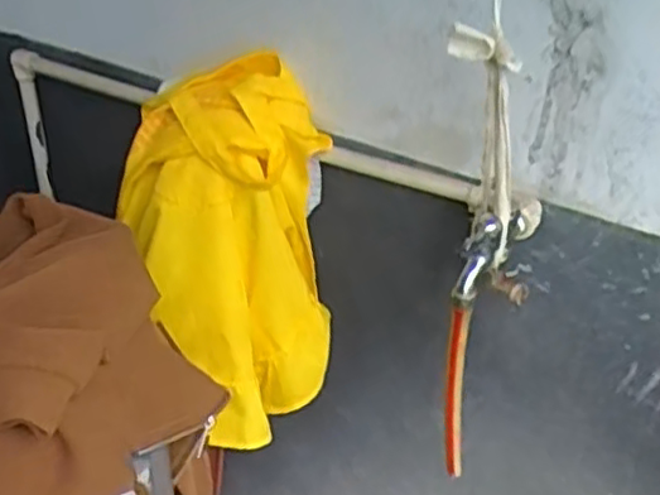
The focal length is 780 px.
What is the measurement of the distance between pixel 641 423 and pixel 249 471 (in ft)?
2.17

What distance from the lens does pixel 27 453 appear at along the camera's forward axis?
0.55 m

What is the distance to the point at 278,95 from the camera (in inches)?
36.52

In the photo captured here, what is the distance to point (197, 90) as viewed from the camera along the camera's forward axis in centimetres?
94.3

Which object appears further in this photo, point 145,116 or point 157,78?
point 157,78

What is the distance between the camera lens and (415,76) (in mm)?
884

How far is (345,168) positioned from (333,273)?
0.515 ft

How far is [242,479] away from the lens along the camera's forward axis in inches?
50.62

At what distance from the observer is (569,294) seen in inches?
33.20

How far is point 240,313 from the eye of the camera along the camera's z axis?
93.6 centimetres

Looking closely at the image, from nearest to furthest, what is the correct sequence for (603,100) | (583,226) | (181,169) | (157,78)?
(603,100) → (583,226) → (181,169) → (157,78)

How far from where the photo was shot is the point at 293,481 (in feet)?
4.03

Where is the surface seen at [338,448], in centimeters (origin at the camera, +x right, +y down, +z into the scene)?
(1.3, 29.1, 113.4)

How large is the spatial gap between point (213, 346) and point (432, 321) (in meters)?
0.27

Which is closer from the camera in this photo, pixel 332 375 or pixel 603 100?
pixel 603 100

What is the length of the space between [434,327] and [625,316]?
0.815ft

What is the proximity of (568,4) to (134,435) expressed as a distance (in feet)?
1.79

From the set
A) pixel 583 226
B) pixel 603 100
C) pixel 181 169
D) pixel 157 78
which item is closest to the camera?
pixel 603 100

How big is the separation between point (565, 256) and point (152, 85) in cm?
59.6

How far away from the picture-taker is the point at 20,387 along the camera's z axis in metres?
0.57

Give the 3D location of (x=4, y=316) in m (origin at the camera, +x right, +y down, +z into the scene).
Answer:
(-0.247, 0.052, 0.609)

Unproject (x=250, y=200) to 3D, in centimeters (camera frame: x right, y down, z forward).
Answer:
(-9.1, -5.4, 90.3)

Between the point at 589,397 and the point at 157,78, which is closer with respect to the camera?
the point at 589,397
